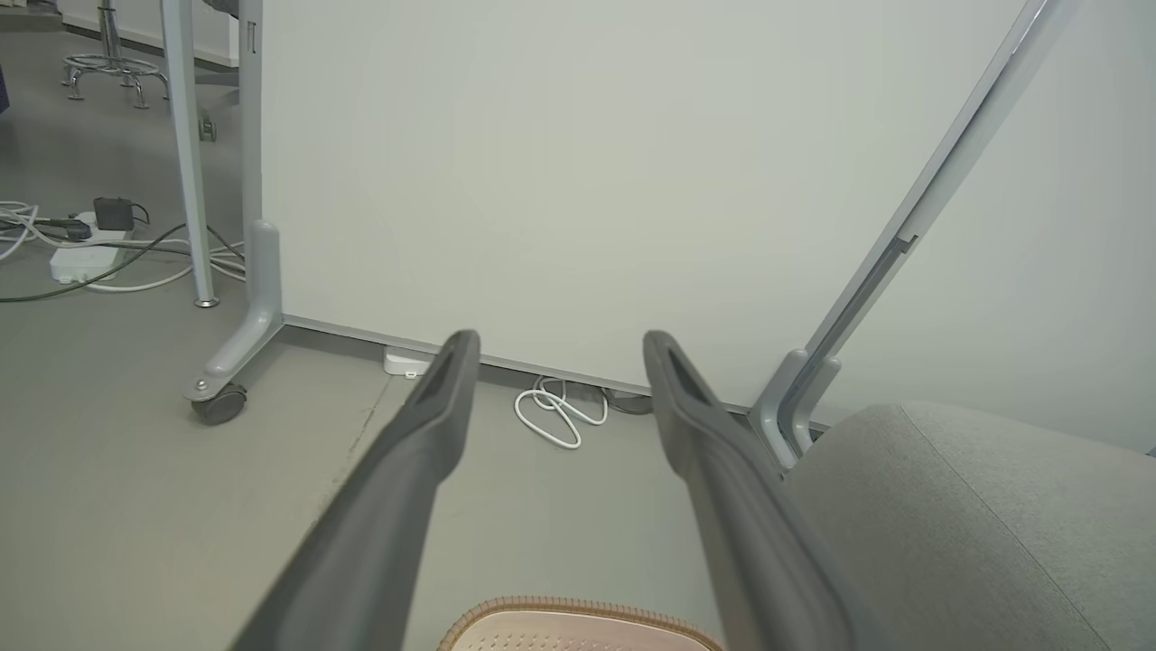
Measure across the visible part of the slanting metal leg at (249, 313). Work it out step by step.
Real size ≈ 23.8 cm
Edge pixels: (220, 390), (278, 240)
Size in pixels = √((278 - 220)² + (390 - 240)²) = 161 px
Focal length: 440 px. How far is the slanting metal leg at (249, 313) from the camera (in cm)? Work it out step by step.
Distance from the camera = focal length · real size / size in pixels = 440 · 23.8 / 161 = 65.0 cm
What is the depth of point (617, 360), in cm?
83.5
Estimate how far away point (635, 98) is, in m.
0.603
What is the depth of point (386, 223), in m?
0.674
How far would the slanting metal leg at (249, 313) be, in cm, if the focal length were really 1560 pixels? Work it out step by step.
Distance from the camera = focal length · real size / size in pixels = 1560 · 23.8 / 161 = 230.6 cm
